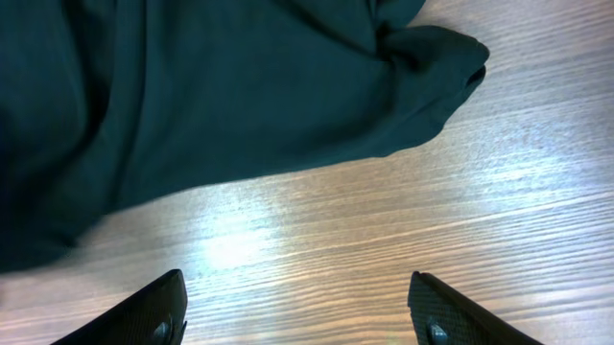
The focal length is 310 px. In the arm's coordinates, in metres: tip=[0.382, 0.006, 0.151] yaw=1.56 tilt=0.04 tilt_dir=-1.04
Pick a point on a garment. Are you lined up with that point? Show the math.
Garment: pixel (171, 95)
Going straight down, the gripper lands at: (312, 127)
Gap right in the picture ≈ -0.107 m
Gap up in the picture ≈ 0.023 m
Picture right, in the arm's axes = (cos(yaw), sin(yaw)) = (cos(1.56), sin(1.56)) = (0.011, 1.000)
Picture up, in the arm's axes = (-sin(yaw), cos(yaw)) = (-1.000, 0.011)
Move = gap right × picture right + gap up × picture up = -0.107 × (0.011, 1.000) + 0.023 × (-1.000, 0.011) = (-0.024, -0.107) m
New position = tip + move = (0.382, 0.006) + (-0.024, -0.107) = (0.358, -0.101) m
Length of the move = √((-0.024)² + (-0.107)²) = 0.110 m
Lined up (within 0.02 m)? 0.110 ≥ 0.02, so no
